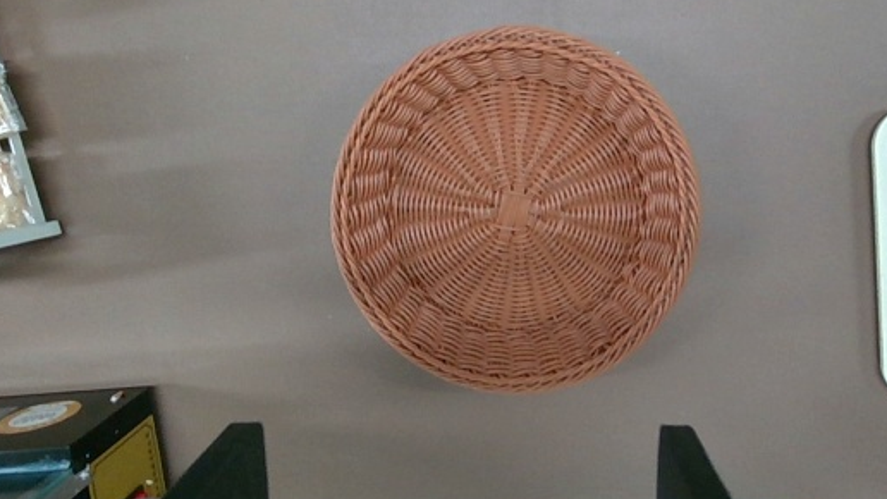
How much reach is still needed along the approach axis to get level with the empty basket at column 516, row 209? 0.415 m
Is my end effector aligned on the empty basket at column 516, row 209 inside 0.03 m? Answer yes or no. yes
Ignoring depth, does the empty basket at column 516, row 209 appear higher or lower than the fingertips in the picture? higher
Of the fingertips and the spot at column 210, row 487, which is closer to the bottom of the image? the spot at column 210, row 487
